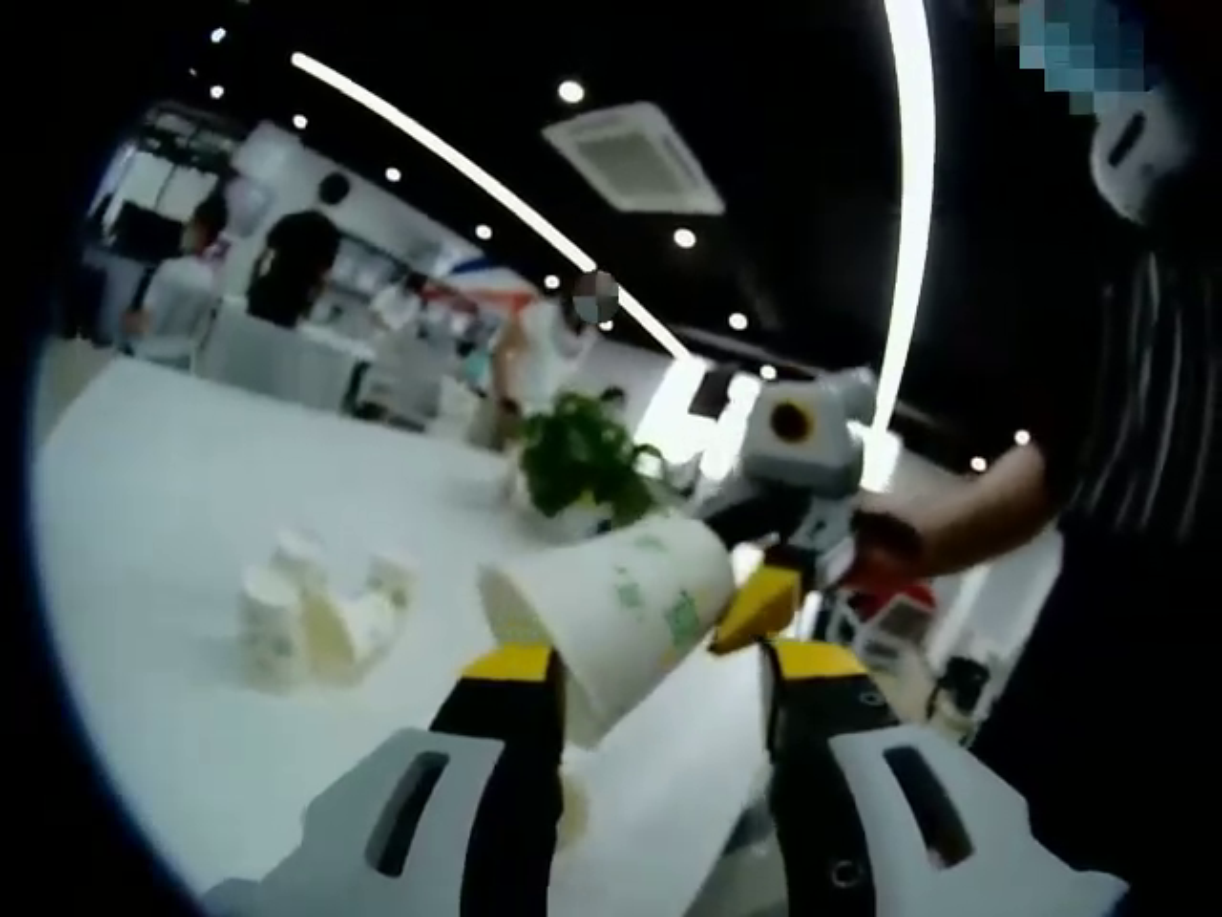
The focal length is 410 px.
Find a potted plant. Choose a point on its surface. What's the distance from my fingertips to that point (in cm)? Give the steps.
Where the fingertips would meet: at (646, 627), depth ≈ 12.4 cm
Potted plant: at (579, 459), depth ≈ 76.8 cm
Forward = object depth - fingertip depth = 76.8 - 12.4 = 64.4 cm
Right of the fingertips ≈ -14.0 cm
Down from the fingertips ≈ -7.1 cm
Distance = sqrt(forward^2 + right^2 + down^2) = sqrt(64.4^2 + (-14.0)^2 + (-7.1)^2) = 66.3 cm
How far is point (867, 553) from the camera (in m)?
0.243
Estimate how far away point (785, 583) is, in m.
0.170
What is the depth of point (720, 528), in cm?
24.5
